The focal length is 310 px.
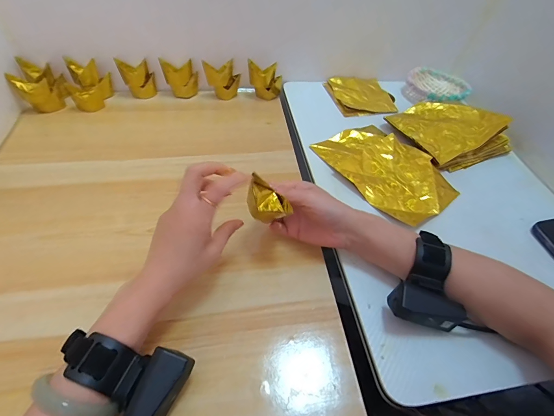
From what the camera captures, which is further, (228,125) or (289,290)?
(228,125)

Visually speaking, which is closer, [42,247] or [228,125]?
[42,247]

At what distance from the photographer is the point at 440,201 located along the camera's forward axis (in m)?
0.451

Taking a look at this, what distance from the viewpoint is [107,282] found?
35.5 cm

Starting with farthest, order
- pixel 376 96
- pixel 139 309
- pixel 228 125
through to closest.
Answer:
pixel 376 96 → pixel 228 125 → pixel 139 309

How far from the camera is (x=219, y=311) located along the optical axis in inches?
13.46

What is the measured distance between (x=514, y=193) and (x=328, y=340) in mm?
383

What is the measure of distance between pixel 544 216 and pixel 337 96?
1.320 feet

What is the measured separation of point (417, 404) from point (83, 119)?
64.2cm

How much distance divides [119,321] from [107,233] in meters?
0.168

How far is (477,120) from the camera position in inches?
20.86

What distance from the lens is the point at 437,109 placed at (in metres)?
0.567

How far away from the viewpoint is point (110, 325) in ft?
0.872

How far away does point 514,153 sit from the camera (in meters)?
0.545

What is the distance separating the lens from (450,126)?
0.532m

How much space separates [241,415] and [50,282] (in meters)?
0.255

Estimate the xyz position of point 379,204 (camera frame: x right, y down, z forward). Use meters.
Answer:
(0.147, -0.006, 0.443)

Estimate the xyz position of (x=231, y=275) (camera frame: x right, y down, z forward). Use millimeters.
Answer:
(-54, 80, 370)

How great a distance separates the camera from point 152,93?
61.1 centimetres

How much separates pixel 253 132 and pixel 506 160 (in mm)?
453

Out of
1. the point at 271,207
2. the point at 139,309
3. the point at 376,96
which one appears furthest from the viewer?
the point at 376,96

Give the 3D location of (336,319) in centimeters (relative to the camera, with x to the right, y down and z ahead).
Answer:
(6.5, 12.2, 33.8)

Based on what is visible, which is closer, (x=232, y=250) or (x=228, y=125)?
(x=232, y=250)
